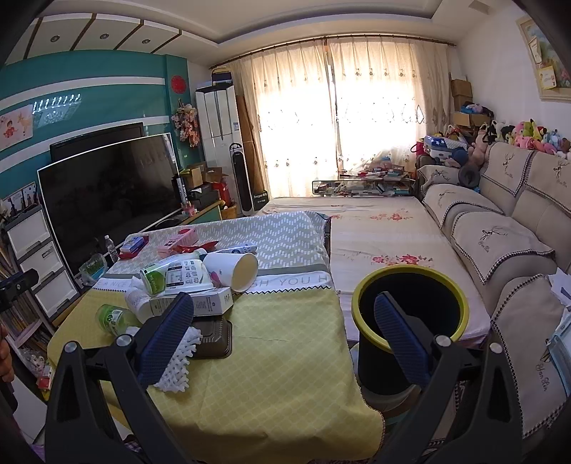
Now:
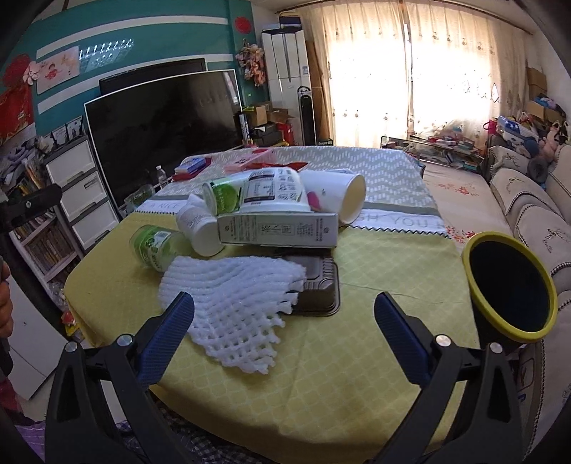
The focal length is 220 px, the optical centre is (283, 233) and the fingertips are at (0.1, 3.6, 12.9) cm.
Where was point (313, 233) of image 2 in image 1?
[206, 307]
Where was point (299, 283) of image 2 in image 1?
[196, 339]
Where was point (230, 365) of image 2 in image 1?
[167, 390]
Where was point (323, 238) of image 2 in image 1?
[213, 309]
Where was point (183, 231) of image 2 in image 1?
[130, 308]
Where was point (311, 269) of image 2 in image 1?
[207, 329]
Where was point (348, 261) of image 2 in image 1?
[239, 320]
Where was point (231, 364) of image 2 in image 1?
[167, 389]
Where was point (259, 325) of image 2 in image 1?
[176, 364]
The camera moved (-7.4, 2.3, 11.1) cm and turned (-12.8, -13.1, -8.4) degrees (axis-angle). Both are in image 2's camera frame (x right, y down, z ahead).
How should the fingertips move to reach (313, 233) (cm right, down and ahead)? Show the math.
Same point in image 1: (206, 307)
Lens distortion: too large to triangulate
Depth: about 19.6 cm
Right of the camera = (x - centre x) * depth / focal length = (313 - 283) * 19.6 / 220 = 2.7 cm
Down from the camera = (y - centre y) * depth / focal length = (233 - 233) * 19.6 / 220 = 0.0 cm
From the fingertips = (right, down, depth) - fingertips = (2.7, 0.0, 19.6) - (0.1, 3.6, 12.9) = (2.6, -3.6, 6.7) cm
Between the fingers? no
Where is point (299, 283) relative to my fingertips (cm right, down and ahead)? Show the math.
Same point in image 1: (196, 339)
Lens distortion: too large to triangulate
Depth: about 16.4 cm
Right of the camera = (x - centre x) * depth / focal length = (299 - 283) * 16.4 / 220 = 1.2 cm
Down from the camera = (y - centre y) * depth / focal length = (283 - 233) * 16.4 / 220 = 3.7 cm
From the fingertips = (right, down, depth) - fingertips = (1.2, 3.7, 16.4) - (0.1, 3.6, 12.9) = (1.1, 0.1, 3.5) cm
Between the fingers? no
